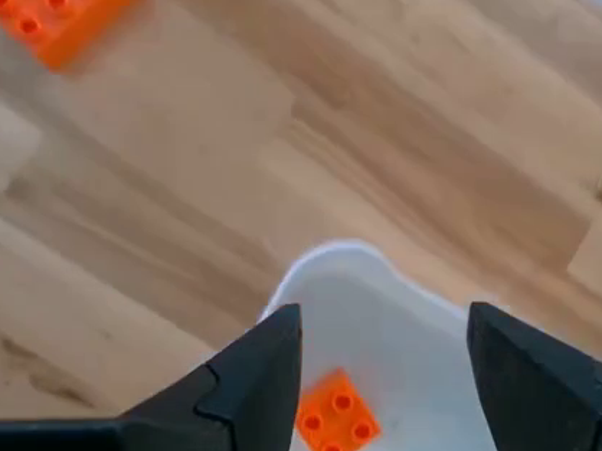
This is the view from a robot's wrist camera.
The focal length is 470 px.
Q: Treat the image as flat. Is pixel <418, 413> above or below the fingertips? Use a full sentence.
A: In the image, pixel <418, 413> is below the fingertips.
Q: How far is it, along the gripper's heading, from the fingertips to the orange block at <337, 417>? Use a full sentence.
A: Projected onto the approach axis, the distance from the fingertips to the orange block at <337, 417> comes to 72 millimeters.
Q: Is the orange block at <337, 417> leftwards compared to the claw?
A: Yes
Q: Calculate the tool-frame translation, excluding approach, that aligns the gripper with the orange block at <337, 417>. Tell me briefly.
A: Go 14 millimeters left and 89 millimeters down.
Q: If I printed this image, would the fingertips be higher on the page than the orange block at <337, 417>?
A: Yes.
